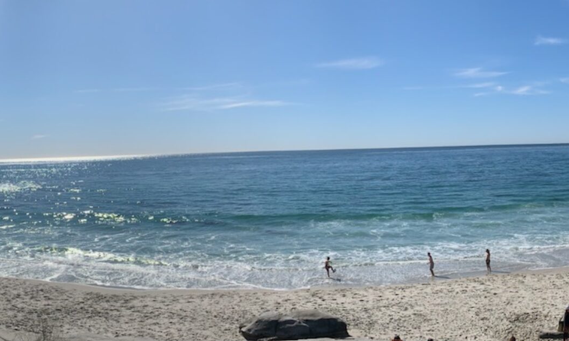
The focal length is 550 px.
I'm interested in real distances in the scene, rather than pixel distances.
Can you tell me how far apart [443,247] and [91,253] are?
23452mm

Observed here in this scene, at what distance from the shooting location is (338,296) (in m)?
25.3

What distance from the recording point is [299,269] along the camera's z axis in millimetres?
31430

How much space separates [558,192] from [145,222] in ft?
152

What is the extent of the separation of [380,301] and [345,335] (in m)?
5.54

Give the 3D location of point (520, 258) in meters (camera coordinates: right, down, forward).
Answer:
(13.42, 5.14, 32.56)

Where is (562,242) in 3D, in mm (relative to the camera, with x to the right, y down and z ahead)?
(17777, 4755, 36747)

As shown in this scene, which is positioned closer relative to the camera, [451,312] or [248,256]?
[451,312]

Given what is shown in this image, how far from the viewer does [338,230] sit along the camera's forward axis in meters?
44.1

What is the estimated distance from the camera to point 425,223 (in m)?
46.2

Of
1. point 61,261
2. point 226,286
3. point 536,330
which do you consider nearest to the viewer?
point 536,330

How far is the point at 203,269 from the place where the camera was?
31.7 m

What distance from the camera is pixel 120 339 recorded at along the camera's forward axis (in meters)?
18.9

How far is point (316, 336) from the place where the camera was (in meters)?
19.4

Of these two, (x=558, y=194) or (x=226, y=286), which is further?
(x=558, y=194)

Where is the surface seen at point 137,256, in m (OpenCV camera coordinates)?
(-9.66, 5.71, 35.37)

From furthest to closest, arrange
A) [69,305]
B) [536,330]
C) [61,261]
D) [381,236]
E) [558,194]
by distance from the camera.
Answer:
[558,194]
[381,236]
[61,261]
[69,305]
[536,330]

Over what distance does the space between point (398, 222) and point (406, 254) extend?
12.5m

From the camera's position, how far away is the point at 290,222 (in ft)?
160

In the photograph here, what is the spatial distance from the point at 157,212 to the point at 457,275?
36.8 metres

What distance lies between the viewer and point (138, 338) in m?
19.3

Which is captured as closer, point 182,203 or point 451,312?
point 451,312

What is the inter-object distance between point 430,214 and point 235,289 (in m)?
28.2
